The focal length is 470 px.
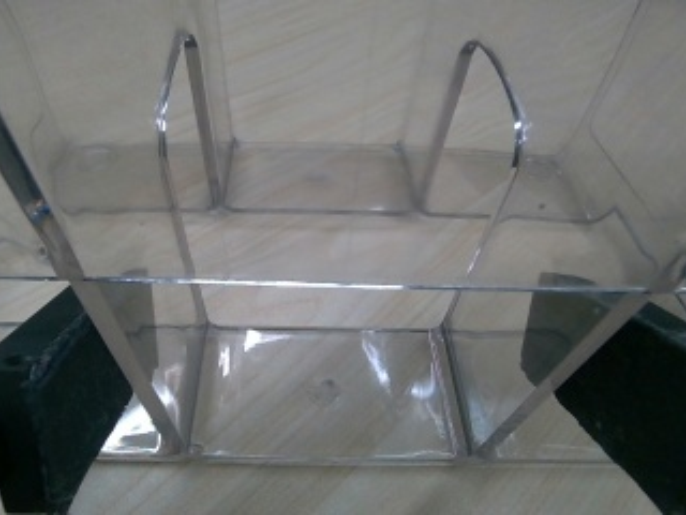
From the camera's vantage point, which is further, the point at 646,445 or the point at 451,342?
the point at 451,342

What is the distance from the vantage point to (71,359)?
0.061 meters

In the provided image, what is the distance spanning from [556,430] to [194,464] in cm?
10.5

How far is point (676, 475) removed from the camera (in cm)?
6.7

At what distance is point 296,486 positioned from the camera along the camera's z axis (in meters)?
0.124

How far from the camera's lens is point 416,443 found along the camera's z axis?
13.5cm

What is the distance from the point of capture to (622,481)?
0.435 ft

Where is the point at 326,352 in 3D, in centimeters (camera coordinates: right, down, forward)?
(-0.6, 3.1, 15.2)

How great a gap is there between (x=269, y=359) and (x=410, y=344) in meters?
0.047

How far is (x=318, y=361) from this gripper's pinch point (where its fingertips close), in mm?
44

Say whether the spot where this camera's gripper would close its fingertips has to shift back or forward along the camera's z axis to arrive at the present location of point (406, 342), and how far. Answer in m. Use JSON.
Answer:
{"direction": "forward", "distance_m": 0.044}

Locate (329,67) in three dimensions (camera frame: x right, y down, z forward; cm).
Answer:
(-0.9, -11.5, 28.2)

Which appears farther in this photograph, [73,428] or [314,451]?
[314,451]

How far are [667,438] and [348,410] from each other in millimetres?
86

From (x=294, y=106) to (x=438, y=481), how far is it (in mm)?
193

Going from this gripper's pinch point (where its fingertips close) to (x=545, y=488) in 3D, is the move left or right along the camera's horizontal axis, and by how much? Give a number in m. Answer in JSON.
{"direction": "right", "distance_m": 0.056}

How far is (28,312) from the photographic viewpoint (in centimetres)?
15.0

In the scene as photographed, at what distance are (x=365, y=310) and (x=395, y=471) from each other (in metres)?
0.054

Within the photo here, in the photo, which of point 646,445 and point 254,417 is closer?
point 646,445

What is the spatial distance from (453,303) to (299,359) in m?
0.058

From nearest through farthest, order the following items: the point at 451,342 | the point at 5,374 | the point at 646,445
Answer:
the point at 5,374 → the point at 646,445 → the point at 451,342

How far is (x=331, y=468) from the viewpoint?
12.8 centimetres

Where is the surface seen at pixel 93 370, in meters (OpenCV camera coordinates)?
(-0.038, 0.017, 0.067)

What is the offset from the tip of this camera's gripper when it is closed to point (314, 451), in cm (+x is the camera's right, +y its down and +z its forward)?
(-0.7, 4.7, 1.7)

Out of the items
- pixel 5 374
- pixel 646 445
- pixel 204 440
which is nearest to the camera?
pixel 5 374

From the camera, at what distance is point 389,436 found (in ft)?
0.445

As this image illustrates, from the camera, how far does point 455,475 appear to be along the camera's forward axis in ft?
0.428
